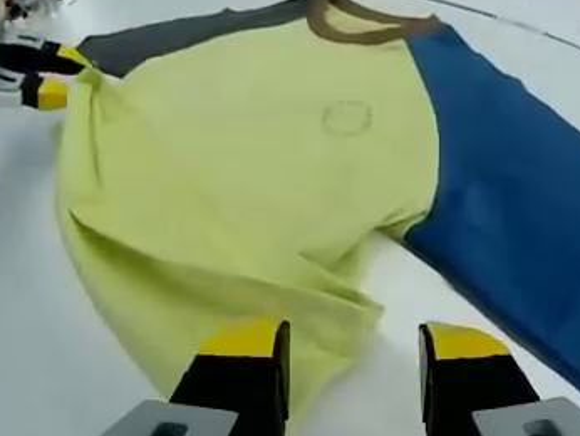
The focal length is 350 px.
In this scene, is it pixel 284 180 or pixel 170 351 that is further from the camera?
pixel 284 180

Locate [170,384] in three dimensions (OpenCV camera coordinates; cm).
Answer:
(-6.0, 8.0, 15.0)

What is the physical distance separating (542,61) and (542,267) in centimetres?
19.1

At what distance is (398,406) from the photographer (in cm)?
12.5

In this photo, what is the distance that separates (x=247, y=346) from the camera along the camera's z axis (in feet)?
0.314

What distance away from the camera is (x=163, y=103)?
0.272 metres

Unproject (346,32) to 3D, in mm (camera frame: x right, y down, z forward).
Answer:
(46, -165, 284)

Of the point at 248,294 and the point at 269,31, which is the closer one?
the point at 248,294

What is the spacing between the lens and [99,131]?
26.6cm

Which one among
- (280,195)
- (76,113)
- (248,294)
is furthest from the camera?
(76,113)

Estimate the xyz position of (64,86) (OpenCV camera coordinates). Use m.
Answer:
(-0.229, -0.116, 0.282)

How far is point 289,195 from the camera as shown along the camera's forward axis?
0.620ft

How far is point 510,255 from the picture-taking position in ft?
0.462

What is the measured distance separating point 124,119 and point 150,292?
16.3 cm

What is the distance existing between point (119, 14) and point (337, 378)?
715mm

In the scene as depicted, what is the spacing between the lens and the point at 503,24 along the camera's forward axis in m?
0.252

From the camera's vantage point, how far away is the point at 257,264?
6.45 inches

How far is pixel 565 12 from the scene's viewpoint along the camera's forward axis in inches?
9.65

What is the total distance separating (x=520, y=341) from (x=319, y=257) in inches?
3.89

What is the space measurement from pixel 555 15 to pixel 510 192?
264 millimetres

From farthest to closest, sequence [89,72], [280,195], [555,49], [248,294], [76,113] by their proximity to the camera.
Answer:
[89,72] → [76,113] → [555,49] → [280,195] → [248,294]

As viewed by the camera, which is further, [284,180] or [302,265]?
[284,180]
